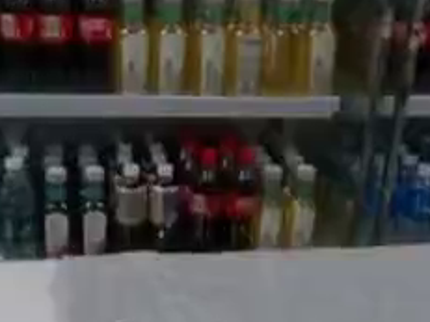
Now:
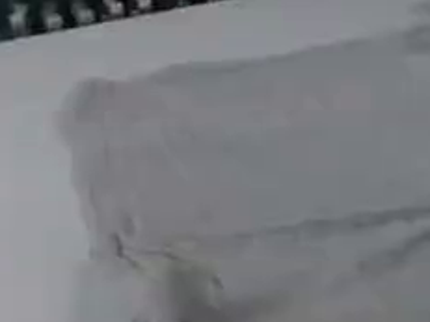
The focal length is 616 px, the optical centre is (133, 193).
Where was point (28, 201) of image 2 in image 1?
out of view
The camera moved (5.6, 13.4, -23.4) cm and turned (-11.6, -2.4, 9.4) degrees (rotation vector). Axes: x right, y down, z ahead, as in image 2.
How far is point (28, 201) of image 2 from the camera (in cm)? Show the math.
In image 1: out of view, so can't triangulate
Depth ≈ 37.8 cm
